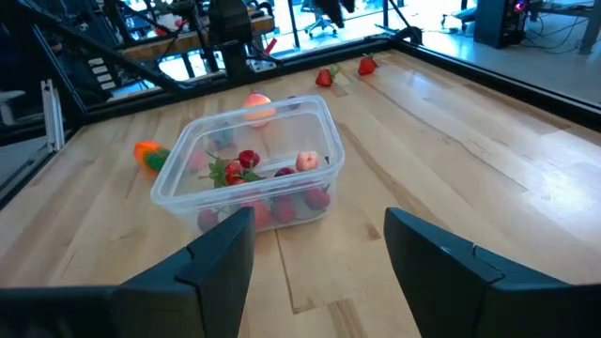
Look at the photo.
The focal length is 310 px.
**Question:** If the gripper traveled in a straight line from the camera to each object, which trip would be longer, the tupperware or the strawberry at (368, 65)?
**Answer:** The strawberry

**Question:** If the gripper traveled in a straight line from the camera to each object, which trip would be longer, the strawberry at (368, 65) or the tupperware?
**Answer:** The strawberry

